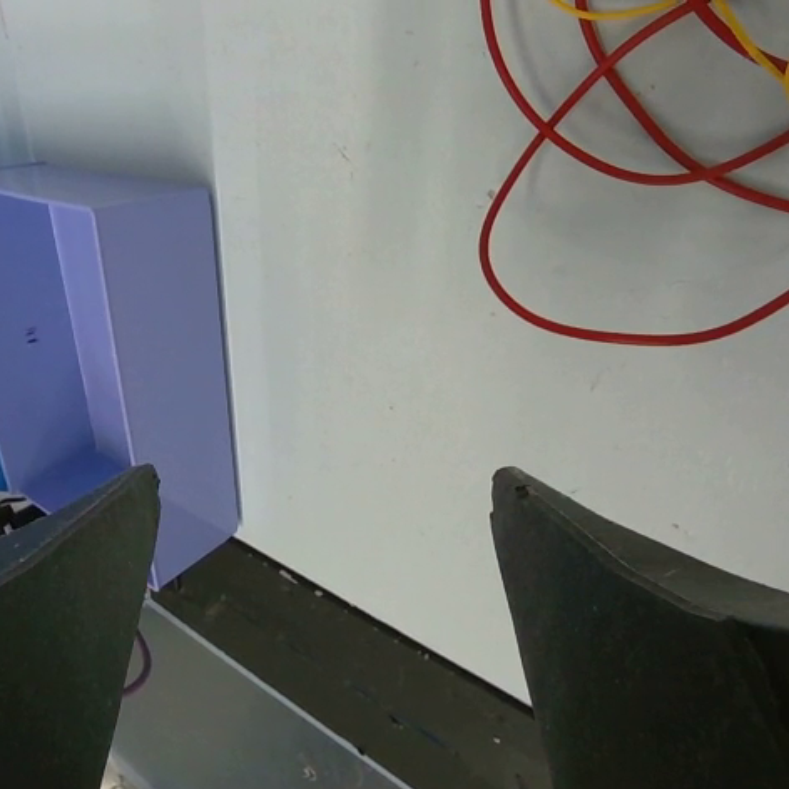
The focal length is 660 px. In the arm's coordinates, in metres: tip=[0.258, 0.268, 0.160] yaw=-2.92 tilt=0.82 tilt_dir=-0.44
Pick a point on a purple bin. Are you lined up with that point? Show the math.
Purple bin: pixel (84, 276)
Where the gripper would land if lowered vertically: (566, 331)
Gap right in the image ≈ -0.323 m
Gap up in the image ≈ -0.024 m, after correcting for the viewing angle (in raw pixels, the point is above the landing spot)
Image right, in the arm's axes = (cos(yaw), sin(yaw)) = (cos(-2.92), sin(-2.92)) = (-0.976, -0.220)
Image up, in the arm's axes = (-sin(yaw), cos(yaw)) = (0.220, -0.976)
Move = gap right × image right + gap up × image up = -0.323 × (-0.976, -0.220) + (-0.024) × (0.220, -0.976) = (0.310, 0.094) m
Goal = tip + move = (0.258, 0.268) + (0.310, 0.094) = (0.568, 0.362) m
Distance to move = √(0.310² + 0.094²) = 0.324 m
Lined up (within 0.02 m)? 0.324 ≥ 0.02, so no
